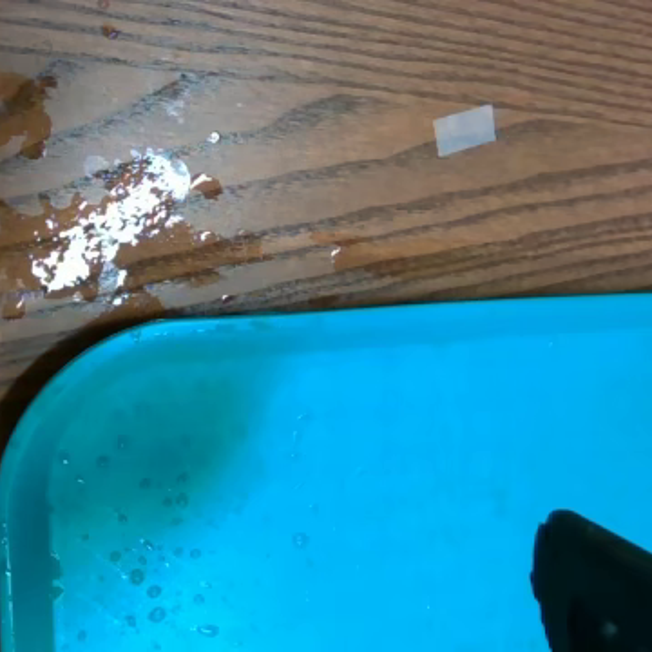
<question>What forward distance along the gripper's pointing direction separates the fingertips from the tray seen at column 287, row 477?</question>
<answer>82 mm.</answer>
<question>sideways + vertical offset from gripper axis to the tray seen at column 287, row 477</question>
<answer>Go 13 mm to the right and 58 mm down.</answer>
